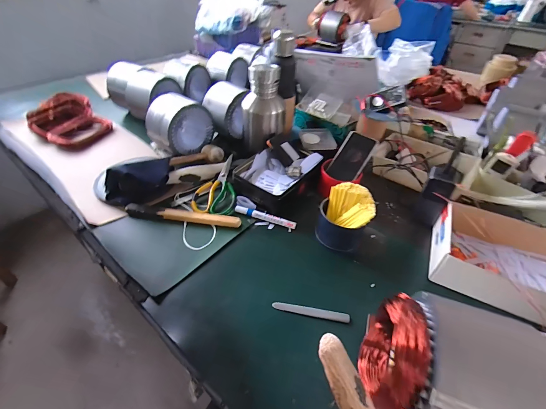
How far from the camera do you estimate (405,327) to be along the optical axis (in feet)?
0.90

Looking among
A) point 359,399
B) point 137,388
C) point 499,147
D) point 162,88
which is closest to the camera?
point 359,399

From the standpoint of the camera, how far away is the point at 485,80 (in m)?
1.29

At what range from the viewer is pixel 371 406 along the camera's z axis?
9.04 inches

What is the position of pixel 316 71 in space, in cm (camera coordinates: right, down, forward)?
(14.3, -43.9, 92.3)

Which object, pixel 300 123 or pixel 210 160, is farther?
pixel 300 123

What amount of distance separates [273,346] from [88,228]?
0.46 meters

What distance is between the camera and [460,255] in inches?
22.94

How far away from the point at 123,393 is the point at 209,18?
1.70 metres

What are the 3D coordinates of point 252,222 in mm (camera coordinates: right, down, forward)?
(-47, 40, 634)

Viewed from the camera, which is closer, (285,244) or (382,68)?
(285,244)

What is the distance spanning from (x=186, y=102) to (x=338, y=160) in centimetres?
43.2

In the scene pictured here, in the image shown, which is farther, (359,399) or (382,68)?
(382,68)

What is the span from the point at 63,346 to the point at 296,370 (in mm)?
1166

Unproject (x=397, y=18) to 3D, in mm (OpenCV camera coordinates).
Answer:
(669, -998, 1498)

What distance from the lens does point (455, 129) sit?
3.381ft

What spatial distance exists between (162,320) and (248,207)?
0.29 m

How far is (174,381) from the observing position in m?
1.10

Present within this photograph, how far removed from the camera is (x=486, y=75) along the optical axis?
1292 mm

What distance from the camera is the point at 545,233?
588 millimetres

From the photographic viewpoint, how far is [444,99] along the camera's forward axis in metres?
1.13

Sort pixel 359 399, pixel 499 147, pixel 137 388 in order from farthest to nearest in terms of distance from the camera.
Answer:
pixel 137 388 → pixel 499 147 → pixel 359 399

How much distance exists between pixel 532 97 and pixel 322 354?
1237 mm
